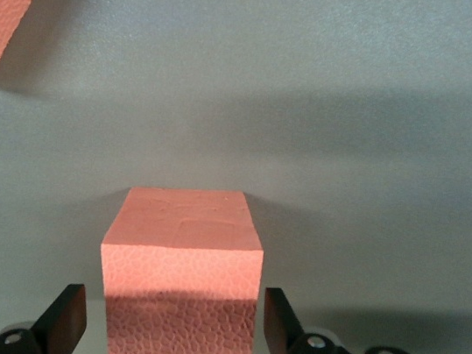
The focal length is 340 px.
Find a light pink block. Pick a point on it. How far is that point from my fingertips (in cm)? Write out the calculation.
Where the fingertips would meet: at (175, 307), depth ≈ 16.4 cm
Light pink block: at (182, 253), depth ≈ 12.2 cm
Ahead = object depth − fingertip depth = 12.2 − 16.4 = -4.2 cm
Right of the fingertips ≈ 0.5 cm
Down from the fingertips ≈ -3.6 cm
Straight-line distance = √(ahead² + right² + down²) = √((-4.2)² + 0.5² + (-3.6)²) = 5.6 cm
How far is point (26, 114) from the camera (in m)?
0.17
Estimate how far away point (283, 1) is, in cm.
15.2
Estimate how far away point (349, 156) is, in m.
0.17
